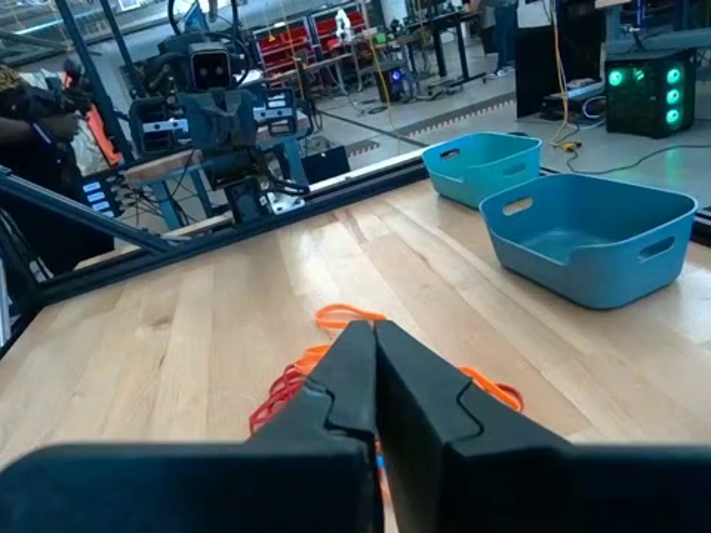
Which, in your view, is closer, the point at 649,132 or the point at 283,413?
the point at 283,413

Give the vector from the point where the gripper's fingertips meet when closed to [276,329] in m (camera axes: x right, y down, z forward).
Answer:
(-0.084, 0.045, 0.373)

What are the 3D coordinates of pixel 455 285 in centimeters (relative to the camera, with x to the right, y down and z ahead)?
(9.6, 1.8, 47.6)

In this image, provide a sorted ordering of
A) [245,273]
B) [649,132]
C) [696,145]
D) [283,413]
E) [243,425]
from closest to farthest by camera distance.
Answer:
[283,413] < [243,425] < [245,273] < [696,145] < [649,132]

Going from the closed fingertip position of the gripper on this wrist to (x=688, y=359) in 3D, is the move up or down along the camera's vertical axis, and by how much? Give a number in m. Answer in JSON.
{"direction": "down", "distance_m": 0.041}

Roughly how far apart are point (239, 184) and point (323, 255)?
201 millimetres

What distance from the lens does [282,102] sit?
0.581m

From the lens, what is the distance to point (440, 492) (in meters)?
0.063

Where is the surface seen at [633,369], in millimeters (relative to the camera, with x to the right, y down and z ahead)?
(182, 68, 326)

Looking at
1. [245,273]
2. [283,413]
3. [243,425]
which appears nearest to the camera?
[283,413]

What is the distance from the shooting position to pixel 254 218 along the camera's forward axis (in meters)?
0.762

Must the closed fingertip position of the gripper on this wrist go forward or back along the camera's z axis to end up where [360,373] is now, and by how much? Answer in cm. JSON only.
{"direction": "back", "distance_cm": 3.3}

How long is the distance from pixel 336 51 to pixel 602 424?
12.518 ft

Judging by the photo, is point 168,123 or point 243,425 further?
point 168,123

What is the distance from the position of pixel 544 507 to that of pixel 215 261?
705 mm

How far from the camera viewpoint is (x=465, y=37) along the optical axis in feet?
13.555

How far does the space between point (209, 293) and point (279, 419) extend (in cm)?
57.4

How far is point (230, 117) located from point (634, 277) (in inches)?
16.24

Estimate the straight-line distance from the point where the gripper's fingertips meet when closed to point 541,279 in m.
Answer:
0.354

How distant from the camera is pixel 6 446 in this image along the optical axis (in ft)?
1.403

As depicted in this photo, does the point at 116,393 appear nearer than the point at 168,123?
Yes

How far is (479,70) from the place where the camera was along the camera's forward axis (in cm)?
416.1

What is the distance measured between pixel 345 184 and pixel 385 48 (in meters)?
3.466

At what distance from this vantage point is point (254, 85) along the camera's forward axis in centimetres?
56.7

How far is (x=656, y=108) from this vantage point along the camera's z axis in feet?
9.774

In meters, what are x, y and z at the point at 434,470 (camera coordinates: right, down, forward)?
(0.010, 0.027, 0.064)

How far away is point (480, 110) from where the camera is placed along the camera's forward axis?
3744 mm
